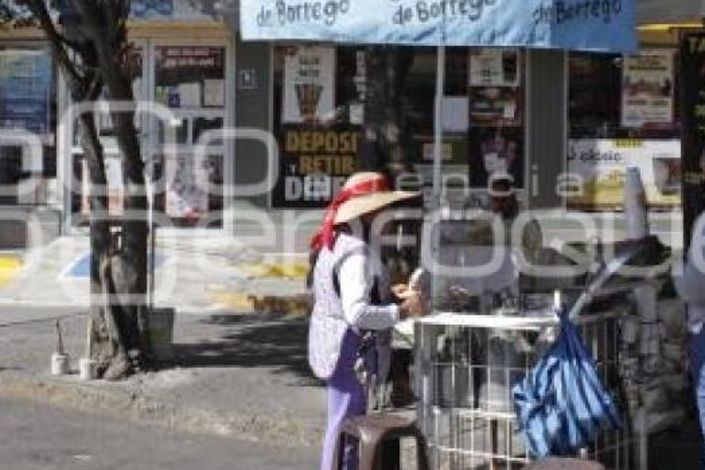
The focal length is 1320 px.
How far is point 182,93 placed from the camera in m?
15.7

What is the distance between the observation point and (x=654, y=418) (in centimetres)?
626

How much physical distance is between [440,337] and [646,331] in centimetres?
94

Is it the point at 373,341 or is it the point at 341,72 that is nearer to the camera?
the point at 373,341

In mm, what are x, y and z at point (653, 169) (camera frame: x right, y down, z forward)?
(3499, -768, 15377)

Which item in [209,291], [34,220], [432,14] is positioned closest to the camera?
[432,14]

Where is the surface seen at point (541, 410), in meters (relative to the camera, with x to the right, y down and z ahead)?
(0.79, 0.73, 5.56)

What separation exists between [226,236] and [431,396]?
951 cm

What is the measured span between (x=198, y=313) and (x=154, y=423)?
406cm

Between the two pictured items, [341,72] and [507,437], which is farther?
[341,72]

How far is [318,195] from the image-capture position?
15.6m

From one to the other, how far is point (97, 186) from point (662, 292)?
15.6 ft

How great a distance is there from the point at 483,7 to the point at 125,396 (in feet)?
14.3

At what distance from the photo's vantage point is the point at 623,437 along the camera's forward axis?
610cm

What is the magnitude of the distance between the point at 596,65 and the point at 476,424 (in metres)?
9.90

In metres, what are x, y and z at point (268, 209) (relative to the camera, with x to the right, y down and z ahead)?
(-0.99, -0.30, 15.45)

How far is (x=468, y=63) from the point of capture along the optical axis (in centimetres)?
1545

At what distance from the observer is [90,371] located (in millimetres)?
9579

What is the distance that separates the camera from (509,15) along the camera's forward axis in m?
5.81

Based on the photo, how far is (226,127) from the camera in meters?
15.6

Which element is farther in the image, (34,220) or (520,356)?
(34,220)

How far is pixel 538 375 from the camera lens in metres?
5.56

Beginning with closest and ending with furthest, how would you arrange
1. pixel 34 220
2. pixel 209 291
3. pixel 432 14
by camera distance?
pixel 432 14 < pixel 209 291 < pixel 34 220
